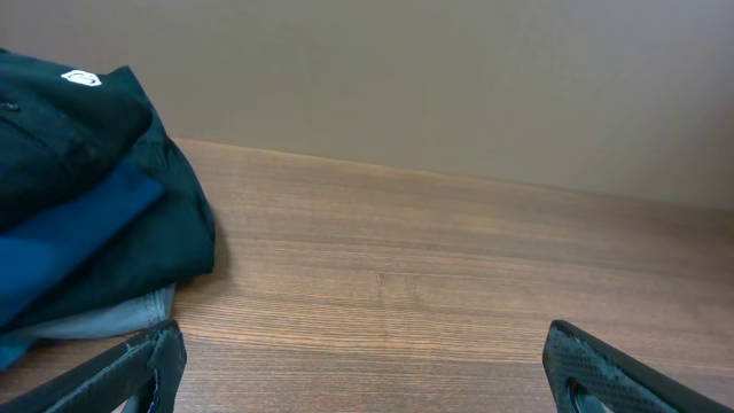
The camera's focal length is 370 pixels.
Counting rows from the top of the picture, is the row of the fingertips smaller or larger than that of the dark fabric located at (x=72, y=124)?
Larger.
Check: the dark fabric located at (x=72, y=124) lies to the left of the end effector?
Yes.
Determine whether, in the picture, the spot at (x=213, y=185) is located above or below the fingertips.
Above.
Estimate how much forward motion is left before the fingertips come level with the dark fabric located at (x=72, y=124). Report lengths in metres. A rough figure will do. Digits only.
0.17
